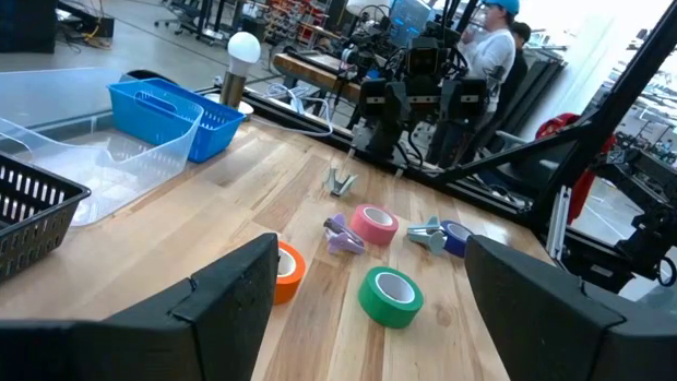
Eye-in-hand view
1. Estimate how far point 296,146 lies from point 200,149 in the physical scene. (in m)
Approx. 0.244 metres
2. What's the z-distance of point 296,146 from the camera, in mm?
Approx. 690 millimetres
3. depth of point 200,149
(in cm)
Approx. 47.0 centimetres
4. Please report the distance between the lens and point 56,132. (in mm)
Approx. 402 millimetres
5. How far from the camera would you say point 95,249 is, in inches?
Approx. 11.6 inches
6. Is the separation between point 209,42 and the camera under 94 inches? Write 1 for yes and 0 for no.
0
